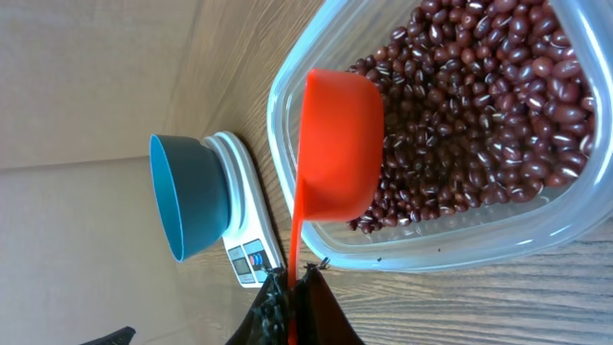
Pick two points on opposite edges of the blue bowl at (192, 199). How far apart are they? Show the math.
Actual span: about 13.7 cm
Opposite edges: (180, 137), (202, 249)
Span in the image = sqrt((202 - 180)^2 + (249 - 137)^2) = 114 px
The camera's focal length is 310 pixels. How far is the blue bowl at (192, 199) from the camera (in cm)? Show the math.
Distance from the camera = focal length * actual span / span in the image = 310 * 13.7 / 114 = 37.3 cm
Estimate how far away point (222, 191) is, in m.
0.370
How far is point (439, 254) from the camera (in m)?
0.107
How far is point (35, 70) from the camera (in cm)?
53.2
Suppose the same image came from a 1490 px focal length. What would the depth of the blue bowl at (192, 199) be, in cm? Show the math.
Distance from the camera = focal length * actual span / span in the image = 1490 * 13.7 / 114 = 179.1 cm
